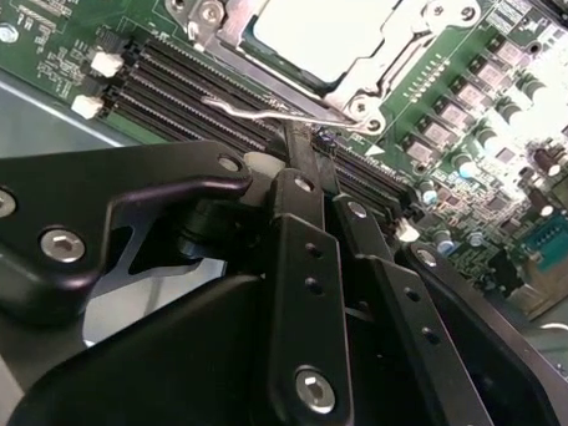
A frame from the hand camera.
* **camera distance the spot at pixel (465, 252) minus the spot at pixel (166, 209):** 0.15 m
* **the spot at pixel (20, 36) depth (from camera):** 0.19 m
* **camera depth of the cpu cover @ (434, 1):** 0.17 m
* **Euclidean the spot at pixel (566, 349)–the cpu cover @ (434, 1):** 0.15 m
